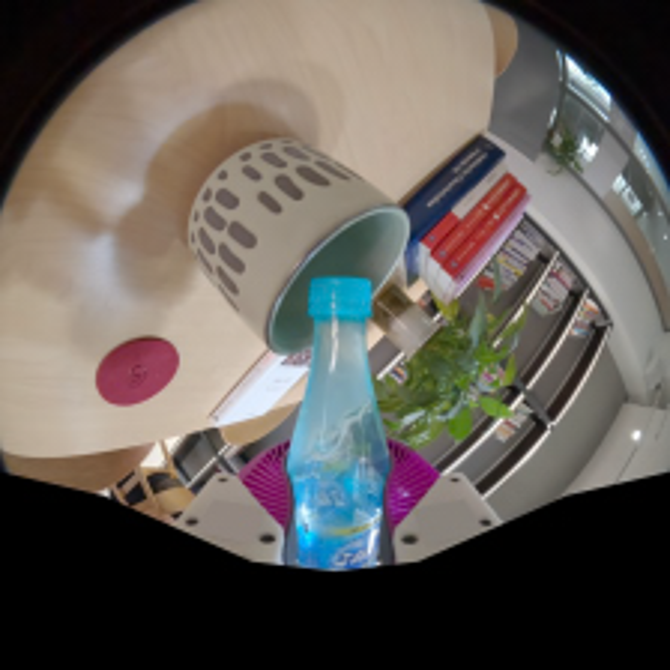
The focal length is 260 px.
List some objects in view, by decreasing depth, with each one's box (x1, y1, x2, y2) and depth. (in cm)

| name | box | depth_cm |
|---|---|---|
| wooden chair | [111, 440, 194, 523] | 103.3 |
| red book | [443, 182, 526, 278] | 28.0 |
| red book | [434, 173, 517, 263] | 27.8 |
| dark blue book | [404, 138, 505, 281] | 26.7 |
| red round coaster | [96, 338, 179, 407] | 17.1 |
| white spotted pot | [188, 138, 410, 353] | 8.8 |

